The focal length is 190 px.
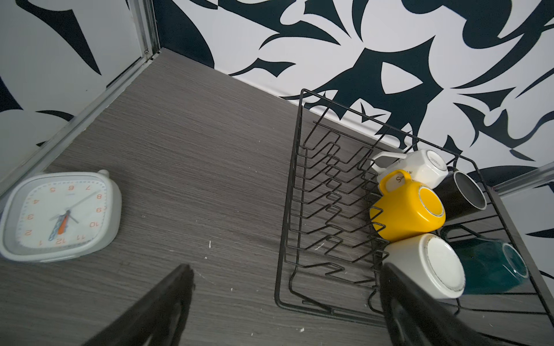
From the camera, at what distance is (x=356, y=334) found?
302 mm

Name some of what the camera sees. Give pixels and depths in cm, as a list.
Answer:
- metal frame rail (90, 109): 38.8 cm

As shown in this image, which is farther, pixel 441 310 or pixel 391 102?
pixel 391 102

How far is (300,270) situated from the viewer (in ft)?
1.052

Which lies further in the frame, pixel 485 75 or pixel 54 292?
pixel 485 75

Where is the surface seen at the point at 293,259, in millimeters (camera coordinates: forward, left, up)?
(324, -16, -147)

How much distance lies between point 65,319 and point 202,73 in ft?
1.481

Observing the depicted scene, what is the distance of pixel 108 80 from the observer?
0.421 metres

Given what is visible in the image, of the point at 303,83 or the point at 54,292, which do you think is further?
the point at 303,83

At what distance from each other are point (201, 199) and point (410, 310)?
1.023 feet

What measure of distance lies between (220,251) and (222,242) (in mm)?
14

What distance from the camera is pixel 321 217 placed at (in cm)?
38.0

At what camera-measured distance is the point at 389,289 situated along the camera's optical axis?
3.38 inches

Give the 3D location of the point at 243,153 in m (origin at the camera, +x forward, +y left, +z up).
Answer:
(0.397, 0.084, 0.024)

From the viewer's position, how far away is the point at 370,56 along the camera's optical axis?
1.493 ft

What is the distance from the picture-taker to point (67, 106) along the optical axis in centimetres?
35.3

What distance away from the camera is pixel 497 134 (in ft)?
1.836

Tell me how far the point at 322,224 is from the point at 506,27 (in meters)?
0.514
